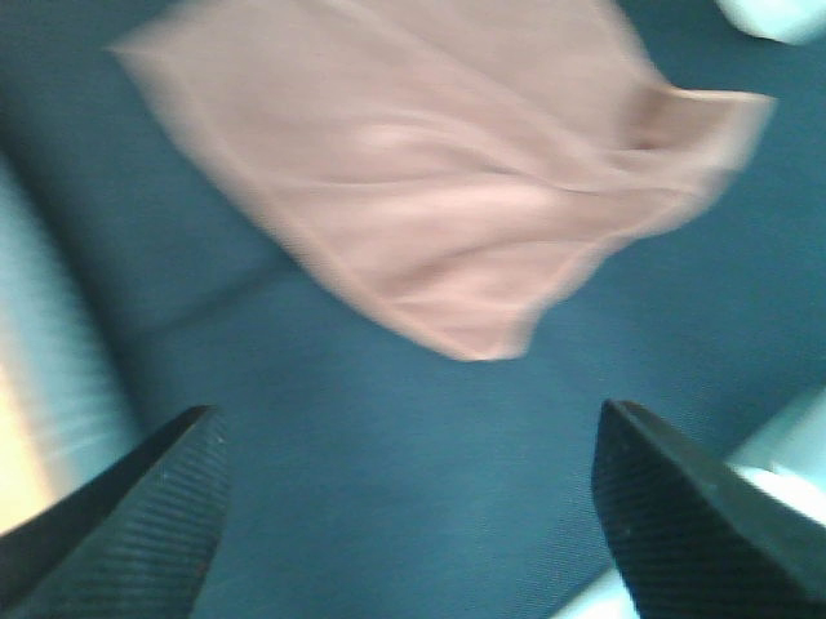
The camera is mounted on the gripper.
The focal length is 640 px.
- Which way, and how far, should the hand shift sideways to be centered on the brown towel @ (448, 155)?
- right: 1.3 inches
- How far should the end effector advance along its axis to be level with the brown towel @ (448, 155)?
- 13.8 inches
